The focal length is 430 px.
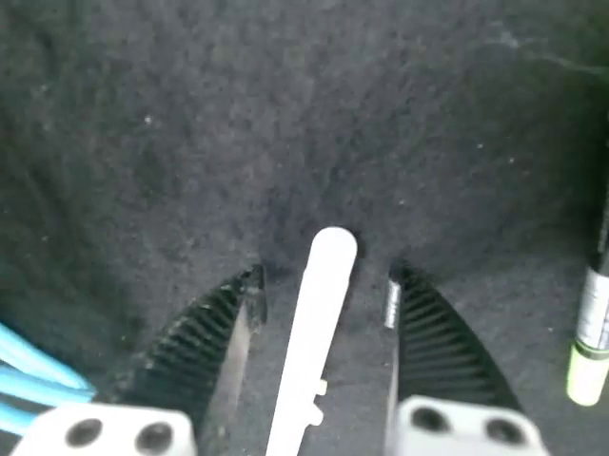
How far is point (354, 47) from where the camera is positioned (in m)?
0.085

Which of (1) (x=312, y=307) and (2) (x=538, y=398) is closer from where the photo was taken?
(1) (x=312, y=307)

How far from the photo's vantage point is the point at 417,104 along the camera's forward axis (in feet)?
0.300

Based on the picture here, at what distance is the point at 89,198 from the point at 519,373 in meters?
0.143

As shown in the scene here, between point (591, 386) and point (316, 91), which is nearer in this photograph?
point (316, 91)

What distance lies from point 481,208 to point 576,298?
45 millimetres

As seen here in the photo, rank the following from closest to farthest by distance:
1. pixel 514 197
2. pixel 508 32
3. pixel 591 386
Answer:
pixel 508 32, pixel 514 197, pixel 591 386

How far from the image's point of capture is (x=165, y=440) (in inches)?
2.95

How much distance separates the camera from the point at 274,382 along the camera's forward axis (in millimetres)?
154

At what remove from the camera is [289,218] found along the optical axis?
0.111m

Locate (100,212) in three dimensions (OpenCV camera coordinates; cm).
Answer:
(-5.2, -0.3, 11.3)

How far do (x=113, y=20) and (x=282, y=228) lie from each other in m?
0.059

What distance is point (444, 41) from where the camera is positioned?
8.4cm

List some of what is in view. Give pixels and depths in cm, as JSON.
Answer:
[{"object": "white pen", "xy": [309, 352], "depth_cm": 12.9}]

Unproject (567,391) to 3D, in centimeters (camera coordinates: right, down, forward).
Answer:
(9.3, 5.8, 14.9)

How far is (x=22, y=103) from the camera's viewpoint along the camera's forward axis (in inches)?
3.78

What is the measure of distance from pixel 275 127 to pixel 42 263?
8.1 centimetres

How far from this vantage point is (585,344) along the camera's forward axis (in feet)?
0.404
